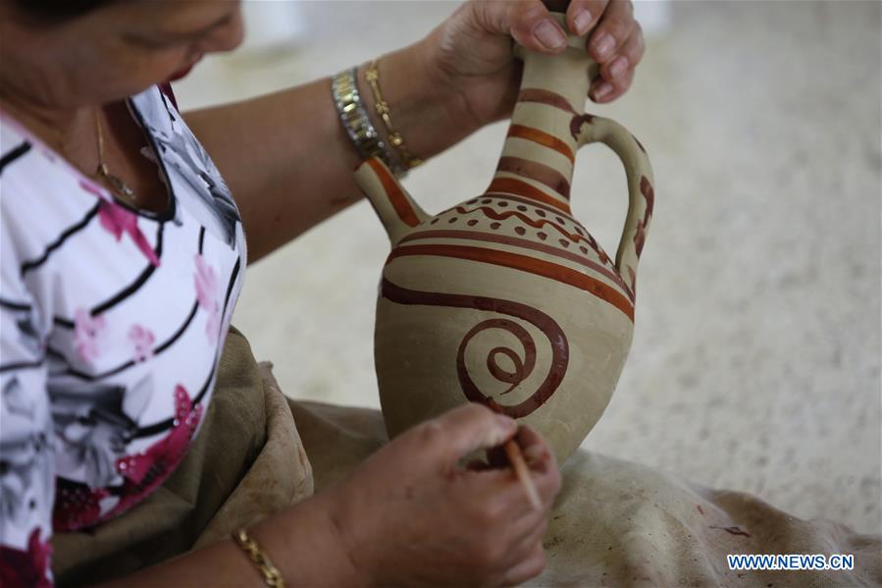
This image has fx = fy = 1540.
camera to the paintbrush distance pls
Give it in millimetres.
723
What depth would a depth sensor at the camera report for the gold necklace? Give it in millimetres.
768
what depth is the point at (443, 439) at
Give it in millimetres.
720
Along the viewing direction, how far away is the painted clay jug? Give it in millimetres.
854
